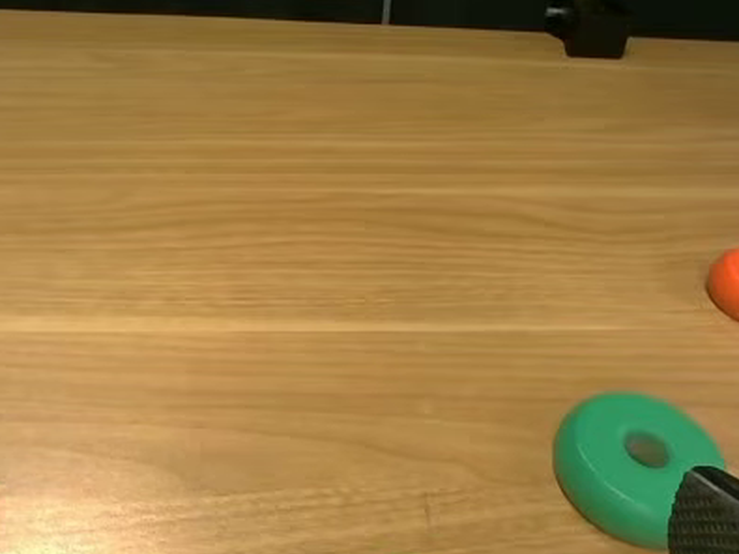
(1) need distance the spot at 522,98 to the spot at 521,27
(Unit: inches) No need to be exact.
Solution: About 9 inches.
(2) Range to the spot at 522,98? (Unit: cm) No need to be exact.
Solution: Roughly 51 centimeters.
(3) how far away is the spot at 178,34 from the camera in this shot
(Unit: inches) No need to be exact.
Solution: Its depth is about 21 inches.
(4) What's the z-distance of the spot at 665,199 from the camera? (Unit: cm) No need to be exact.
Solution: I'd say 43 centimeters.
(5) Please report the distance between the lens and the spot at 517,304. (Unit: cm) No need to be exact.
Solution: 34 centimeters from the camera.
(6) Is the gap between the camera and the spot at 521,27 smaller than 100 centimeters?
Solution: Yes.
